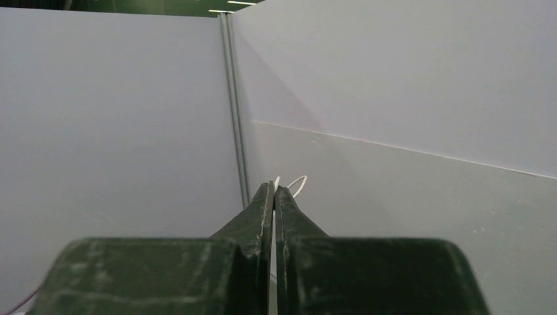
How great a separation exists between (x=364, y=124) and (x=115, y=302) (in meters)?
0.638

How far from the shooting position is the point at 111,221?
32.45 inches

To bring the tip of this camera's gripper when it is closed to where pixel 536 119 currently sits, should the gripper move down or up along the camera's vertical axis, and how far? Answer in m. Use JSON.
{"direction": "up", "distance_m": 0.073}

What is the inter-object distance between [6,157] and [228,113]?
1.927ft

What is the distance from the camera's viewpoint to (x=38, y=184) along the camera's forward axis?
70.3 centimetres

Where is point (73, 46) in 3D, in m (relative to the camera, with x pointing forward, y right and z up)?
(0.695, -0.512, 0.278)

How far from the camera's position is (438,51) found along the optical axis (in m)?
0.481

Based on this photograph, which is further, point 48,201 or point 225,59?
point 225,59

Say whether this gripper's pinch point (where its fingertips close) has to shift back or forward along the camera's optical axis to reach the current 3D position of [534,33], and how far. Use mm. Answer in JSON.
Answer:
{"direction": "forward", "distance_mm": 235}

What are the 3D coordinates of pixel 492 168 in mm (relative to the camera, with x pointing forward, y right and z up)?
(454, 343, -16)

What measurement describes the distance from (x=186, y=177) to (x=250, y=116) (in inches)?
11.59

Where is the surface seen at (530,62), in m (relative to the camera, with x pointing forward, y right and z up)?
(0.395, 0.351, 0.135)

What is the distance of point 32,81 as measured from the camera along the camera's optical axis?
2.167 ft

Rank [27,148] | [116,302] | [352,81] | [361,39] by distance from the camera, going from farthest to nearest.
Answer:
[27,148] → [352,81] → [361,39] → [116,302]

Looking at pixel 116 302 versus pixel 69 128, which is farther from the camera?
pixel 69 128

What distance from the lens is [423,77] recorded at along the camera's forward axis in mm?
510

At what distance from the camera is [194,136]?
0.930 metres

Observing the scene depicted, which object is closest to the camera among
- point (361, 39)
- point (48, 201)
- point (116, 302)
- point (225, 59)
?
point (116, 302)

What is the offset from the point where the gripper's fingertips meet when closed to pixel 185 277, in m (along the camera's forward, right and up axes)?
(-0.118, -0.007, 0.004)

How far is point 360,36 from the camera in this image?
58.6 centimetres

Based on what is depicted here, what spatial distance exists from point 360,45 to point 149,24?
589mm

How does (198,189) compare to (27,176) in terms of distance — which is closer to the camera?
(27,176)

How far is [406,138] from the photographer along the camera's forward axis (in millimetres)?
558

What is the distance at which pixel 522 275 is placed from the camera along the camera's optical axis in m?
0.453

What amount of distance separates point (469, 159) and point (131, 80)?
0.831 metres

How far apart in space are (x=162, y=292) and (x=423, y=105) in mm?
573

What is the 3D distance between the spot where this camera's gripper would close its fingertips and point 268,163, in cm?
79.4
